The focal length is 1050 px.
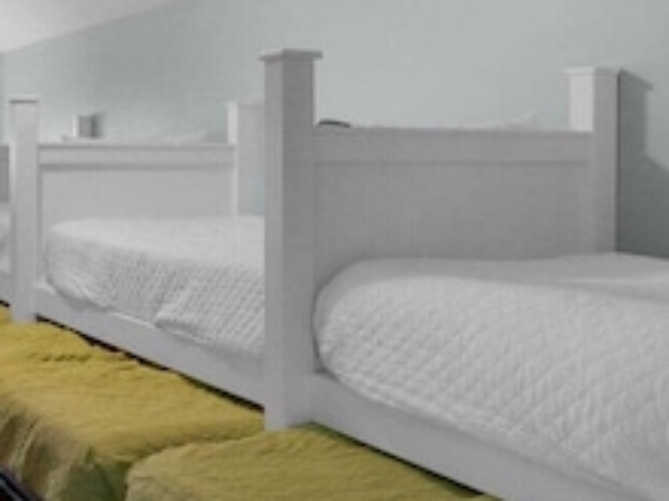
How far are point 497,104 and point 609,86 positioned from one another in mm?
497

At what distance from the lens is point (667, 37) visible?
2.79 m

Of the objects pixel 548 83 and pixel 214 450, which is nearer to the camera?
pixel 214 450

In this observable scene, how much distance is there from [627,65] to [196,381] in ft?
4.73

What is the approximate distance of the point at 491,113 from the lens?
335cm

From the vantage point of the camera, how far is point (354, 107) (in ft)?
13.0

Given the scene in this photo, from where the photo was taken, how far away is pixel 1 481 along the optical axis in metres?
2.80

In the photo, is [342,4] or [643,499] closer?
[643,499]

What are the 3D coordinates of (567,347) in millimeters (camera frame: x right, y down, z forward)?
(342, 144, 1592)

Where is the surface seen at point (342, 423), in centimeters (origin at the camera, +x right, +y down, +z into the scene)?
(1, 35, 214)

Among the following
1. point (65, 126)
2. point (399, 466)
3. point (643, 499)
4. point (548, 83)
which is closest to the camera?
point (643, 499)

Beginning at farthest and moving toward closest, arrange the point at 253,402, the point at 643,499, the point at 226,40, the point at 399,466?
the point at 226,40 → the point at 253,402 → the point at 399,466 → the point at 643,499

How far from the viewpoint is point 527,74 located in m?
3.22

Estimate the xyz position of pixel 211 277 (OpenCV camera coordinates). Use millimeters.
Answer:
(-304, 66, 2546)

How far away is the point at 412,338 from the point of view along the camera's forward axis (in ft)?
6.29

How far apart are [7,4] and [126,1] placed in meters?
1.52

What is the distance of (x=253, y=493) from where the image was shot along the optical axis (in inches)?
68.2

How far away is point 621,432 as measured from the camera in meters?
1.47

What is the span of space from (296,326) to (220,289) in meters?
0.37

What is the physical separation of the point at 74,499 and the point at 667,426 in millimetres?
1208

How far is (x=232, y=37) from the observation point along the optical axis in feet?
15.6

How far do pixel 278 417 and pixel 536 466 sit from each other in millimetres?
693

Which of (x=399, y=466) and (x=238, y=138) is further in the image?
(x=238, y=138)
